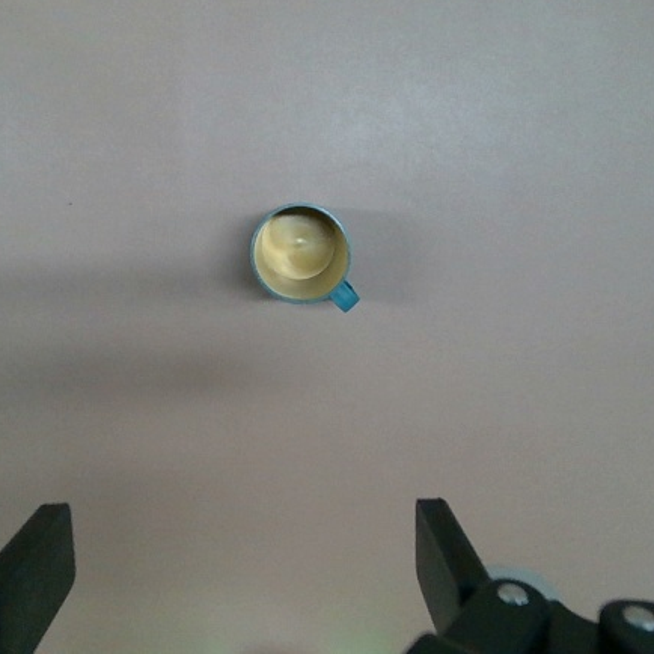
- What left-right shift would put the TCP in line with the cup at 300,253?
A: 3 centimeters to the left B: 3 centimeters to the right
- B
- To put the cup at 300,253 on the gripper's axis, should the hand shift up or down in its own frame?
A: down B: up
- B
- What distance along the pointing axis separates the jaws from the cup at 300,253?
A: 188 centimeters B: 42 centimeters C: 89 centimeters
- B
